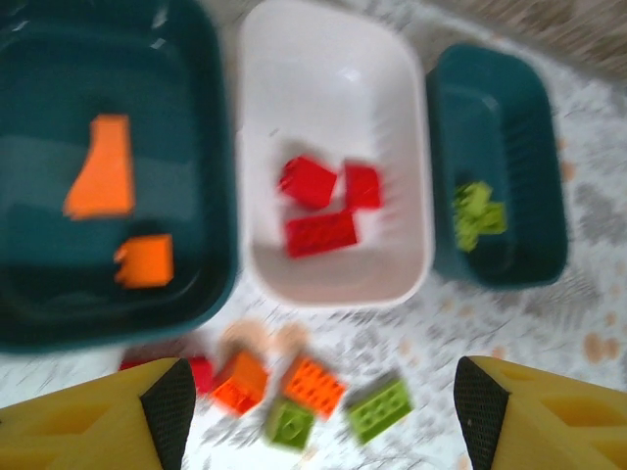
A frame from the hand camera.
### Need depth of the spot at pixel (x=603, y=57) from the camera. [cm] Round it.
approx. 59 centimeters

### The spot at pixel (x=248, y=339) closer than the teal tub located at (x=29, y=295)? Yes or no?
no

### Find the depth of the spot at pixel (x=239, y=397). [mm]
approx. 288 millimeters

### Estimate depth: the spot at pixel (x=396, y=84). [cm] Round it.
approx. 35 centimeters

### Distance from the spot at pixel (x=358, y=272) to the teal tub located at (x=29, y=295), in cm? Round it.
approx. 26 centimeters

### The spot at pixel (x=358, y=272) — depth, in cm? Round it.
approx. 36 centimeters

